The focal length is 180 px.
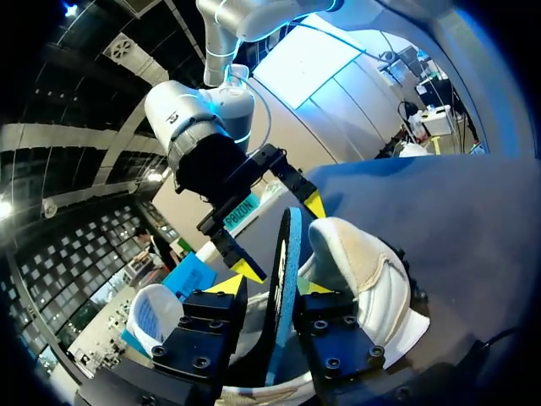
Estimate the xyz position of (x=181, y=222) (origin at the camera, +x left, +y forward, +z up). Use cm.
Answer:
(132.2, 245.6, -23.5)

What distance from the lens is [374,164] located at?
14.65 inches

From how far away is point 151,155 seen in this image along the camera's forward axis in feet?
19.973

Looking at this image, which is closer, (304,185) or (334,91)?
(304,185)

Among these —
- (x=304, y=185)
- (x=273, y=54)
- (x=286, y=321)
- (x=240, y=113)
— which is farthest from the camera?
(x=273, y=54)

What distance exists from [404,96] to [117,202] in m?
10.044

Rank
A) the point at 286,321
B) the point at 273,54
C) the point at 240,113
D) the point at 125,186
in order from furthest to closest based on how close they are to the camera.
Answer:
the point at 125,186, the point at 273,54, the point at 240,113, the point at 286,321

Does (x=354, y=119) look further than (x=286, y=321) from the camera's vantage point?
Yes

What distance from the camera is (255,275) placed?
7.06 inches

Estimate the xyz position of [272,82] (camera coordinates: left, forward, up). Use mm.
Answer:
(-37, 1591, 1346)

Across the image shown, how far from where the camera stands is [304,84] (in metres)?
1.441

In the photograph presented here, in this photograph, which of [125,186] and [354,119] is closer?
[354,119]

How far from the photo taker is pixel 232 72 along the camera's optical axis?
1.600ft

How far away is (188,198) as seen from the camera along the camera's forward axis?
236.3cm

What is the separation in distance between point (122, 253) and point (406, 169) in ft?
26.236

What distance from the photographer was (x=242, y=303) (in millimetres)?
95

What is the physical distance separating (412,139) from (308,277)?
2.125 m

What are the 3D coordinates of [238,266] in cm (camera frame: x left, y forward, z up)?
(3.3, 18.2, -6.4)

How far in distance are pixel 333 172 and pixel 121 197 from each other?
891.7 centimetres

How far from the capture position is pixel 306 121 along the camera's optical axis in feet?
6.206

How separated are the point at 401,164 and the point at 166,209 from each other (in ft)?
9.247

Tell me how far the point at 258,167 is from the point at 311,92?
173.1 cm

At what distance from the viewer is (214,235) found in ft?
0.656
